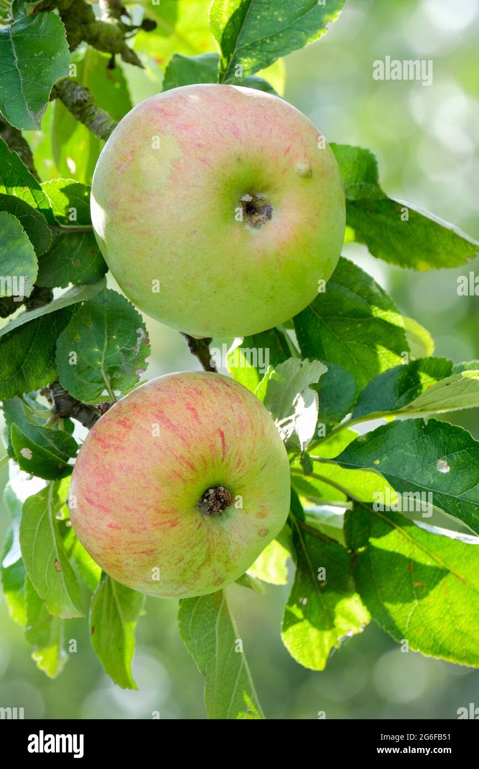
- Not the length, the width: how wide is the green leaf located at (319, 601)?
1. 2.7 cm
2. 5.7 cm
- 1. 2.7 cm
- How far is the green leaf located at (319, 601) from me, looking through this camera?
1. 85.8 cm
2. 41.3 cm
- 2. 41.3 cm
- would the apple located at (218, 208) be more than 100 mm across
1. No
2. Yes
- 1. No
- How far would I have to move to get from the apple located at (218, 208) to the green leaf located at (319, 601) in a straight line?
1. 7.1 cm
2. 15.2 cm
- 2. 15.2 cm
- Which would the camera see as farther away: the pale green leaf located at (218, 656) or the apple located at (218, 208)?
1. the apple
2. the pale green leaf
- 2. the pale green leaf
